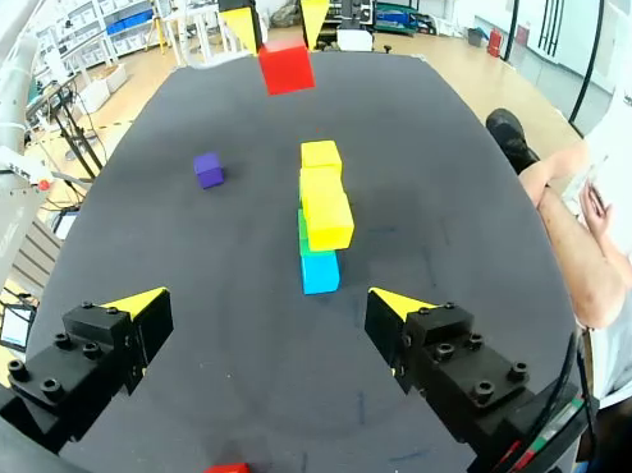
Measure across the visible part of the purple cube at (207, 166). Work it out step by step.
Real size ≈ 4.0 cm
Edges: (204, 155), (214, 186)
Size in the image = √((214 − 204)² + (186 − 155)²) = 33 px
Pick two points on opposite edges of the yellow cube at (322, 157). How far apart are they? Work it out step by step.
Real size ≈ 3.1 cm
Edges: (302, 157), (339, 157)
Size in the image = 339 − 302 = 37 px
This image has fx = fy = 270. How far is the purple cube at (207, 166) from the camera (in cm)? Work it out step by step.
Distance from the camera = focal length × real size / size in the image = 270 × 4.0 / 33 = 32.7 cm
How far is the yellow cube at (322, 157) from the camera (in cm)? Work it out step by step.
Distance from the camera = focal length × real size / size in the image = 270 × 3.1 / 37 = 22.6 cm
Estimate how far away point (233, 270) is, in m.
0.26
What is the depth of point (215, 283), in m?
0.25
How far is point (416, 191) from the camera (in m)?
0.30
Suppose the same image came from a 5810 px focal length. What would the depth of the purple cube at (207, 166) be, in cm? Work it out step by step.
Distance from the camera = focal length × real size / size in the image = 5810 × 4.0 / 33 = 704.2 cm
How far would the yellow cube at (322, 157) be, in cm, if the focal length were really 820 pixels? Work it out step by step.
Distance from the camera = focal length × real size / size in the image = 820 × 3.1 / 37 = 68.7 cm
